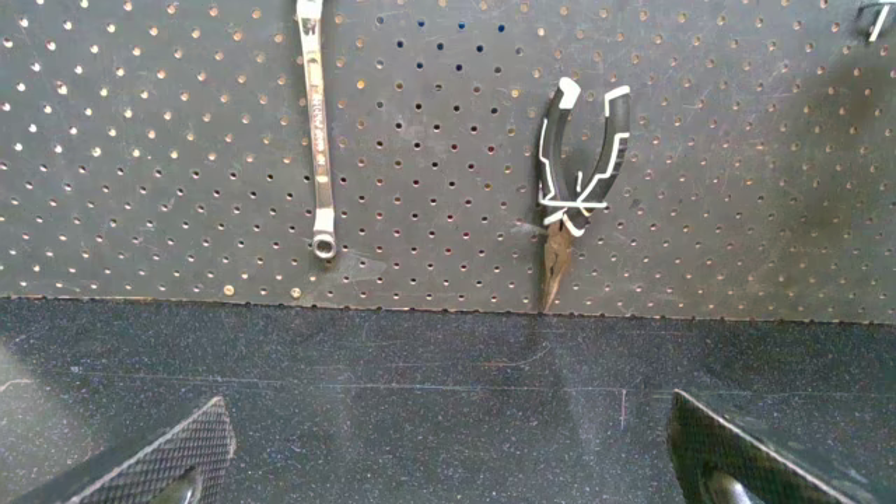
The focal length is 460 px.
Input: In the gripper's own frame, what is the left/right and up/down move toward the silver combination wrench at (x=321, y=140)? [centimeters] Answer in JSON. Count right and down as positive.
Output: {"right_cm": -9.3, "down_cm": -0.6}
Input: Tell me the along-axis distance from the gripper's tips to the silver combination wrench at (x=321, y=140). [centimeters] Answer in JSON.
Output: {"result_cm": 22.7}
